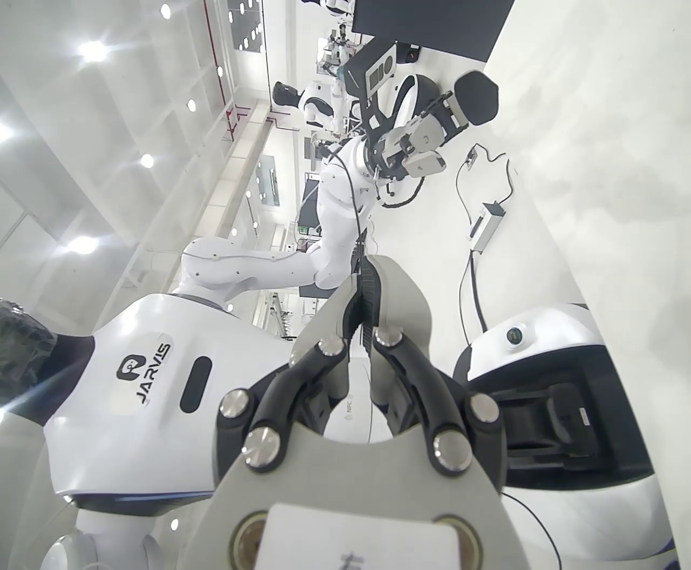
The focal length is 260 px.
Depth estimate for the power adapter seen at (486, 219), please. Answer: 137 centimetres from the camera.
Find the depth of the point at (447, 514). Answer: About 5 centimetres from the camera.
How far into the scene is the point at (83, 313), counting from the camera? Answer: It's about 311 centimetres away.
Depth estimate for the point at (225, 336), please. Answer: Looks like 39 centimetres.
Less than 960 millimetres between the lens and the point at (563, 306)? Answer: yes
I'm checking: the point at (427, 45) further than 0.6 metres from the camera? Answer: yes
